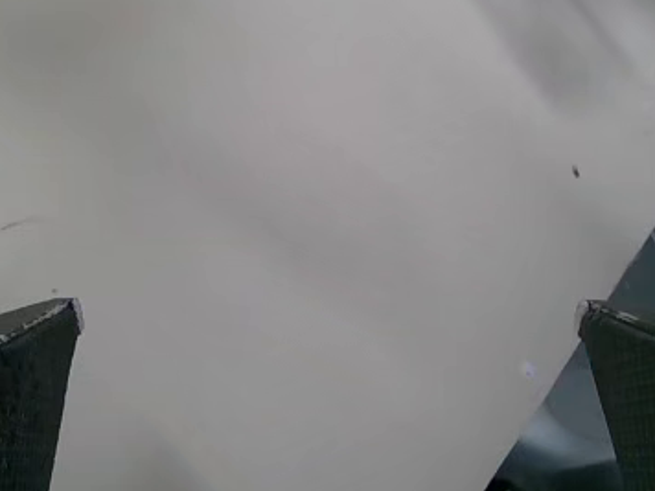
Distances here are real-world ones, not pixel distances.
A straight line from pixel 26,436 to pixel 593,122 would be 24 cm long.
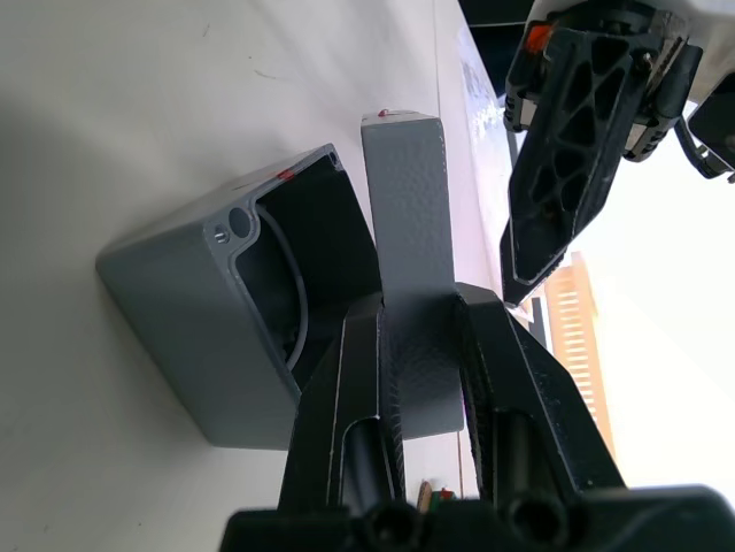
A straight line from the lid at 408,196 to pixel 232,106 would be 10 cm long.
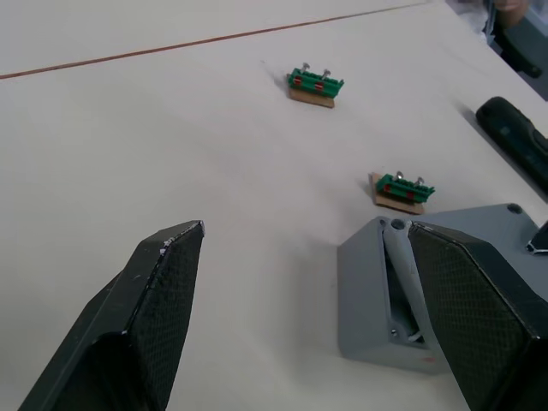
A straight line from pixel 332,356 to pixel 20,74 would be 23 cm long.
